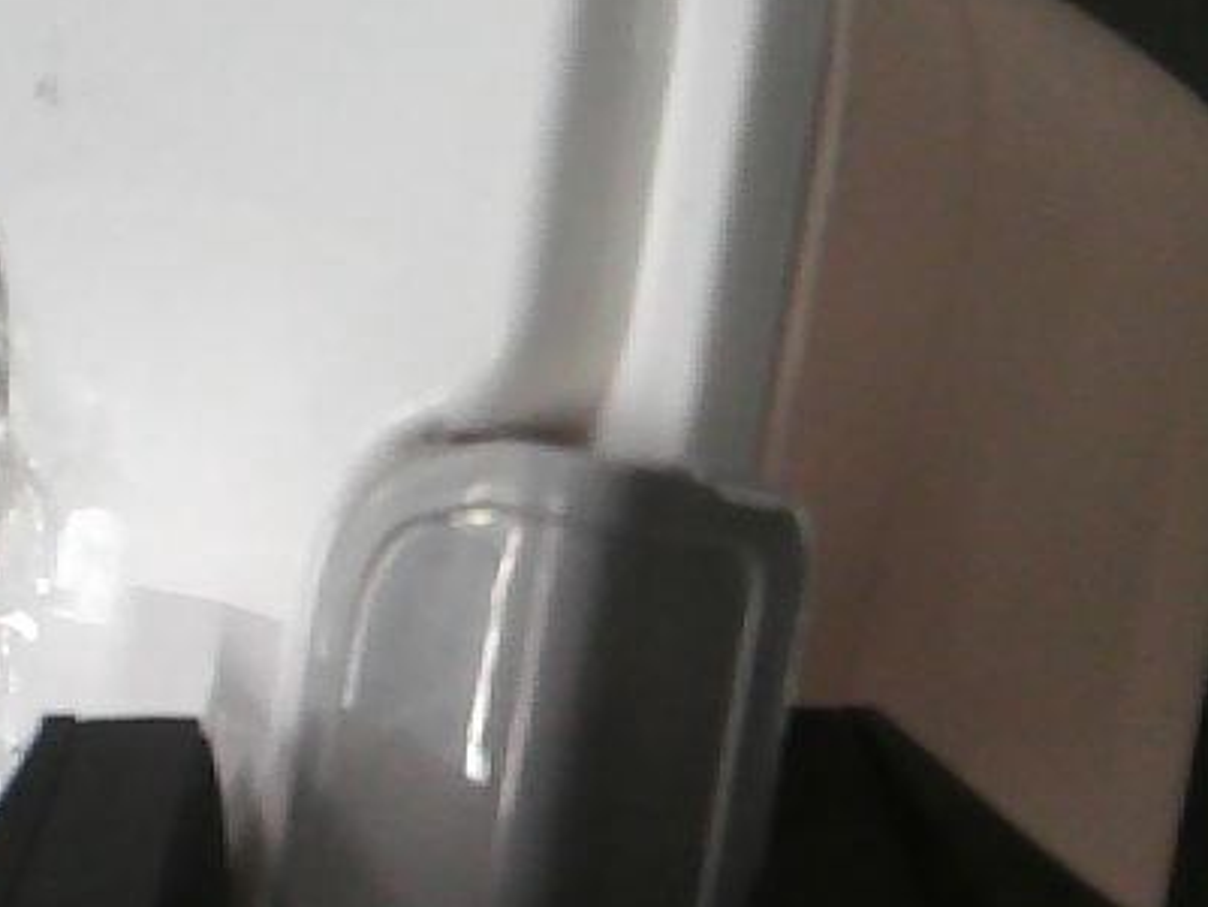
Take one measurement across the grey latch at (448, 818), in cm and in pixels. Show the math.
True size ~ 3.1 cm
Opposite edges: (282, 789), (754, 872)
Apparent size = sqrt((754 - 282)**2 + (872 - 789)**2) = 479 px
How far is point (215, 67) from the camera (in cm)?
12.6
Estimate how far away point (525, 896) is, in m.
0.086
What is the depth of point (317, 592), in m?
0.105
